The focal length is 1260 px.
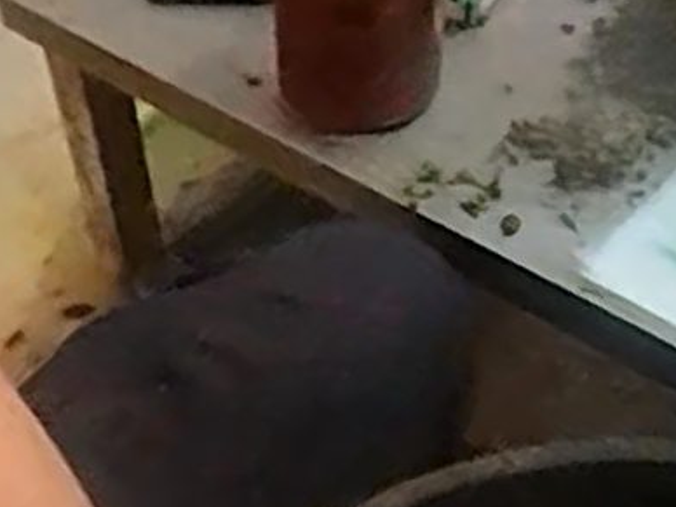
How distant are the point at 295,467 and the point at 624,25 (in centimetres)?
37.6

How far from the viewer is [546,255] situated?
2.000 feet

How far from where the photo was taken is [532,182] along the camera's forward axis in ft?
2.128

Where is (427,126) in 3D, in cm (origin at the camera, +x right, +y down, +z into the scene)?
(4.9, -7.0, 69.3)

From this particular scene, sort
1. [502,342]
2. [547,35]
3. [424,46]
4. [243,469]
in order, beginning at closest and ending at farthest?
[243,469]
[502,342]
[424,46]
[547,35]

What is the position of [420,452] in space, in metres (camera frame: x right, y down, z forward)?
(0.036, 0.086, 0.543)

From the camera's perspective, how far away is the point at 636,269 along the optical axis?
60.1 cm

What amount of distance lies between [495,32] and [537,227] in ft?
0.647

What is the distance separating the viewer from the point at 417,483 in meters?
0.542

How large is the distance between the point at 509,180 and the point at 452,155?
37 mm

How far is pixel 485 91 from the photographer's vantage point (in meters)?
0.719

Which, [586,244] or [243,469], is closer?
[243,469]

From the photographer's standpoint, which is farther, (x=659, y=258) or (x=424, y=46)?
(x=424, y=46)

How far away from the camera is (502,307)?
0.596 m

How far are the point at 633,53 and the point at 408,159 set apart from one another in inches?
6.21

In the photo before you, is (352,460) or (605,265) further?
(605,265)

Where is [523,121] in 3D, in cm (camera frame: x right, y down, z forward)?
(10.0, -7.2, 68.1)

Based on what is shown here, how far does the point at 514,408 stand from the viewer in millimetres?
561

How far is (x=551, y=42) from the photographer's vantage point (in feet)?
2.513

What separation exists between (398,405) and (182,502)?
0.106 meters

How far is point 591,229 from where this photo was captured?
0.628 m

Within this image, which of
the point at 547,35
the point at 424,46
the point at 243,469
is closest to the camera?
the point at 243,469

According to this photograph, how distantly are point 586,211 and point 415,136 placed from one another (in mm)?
107
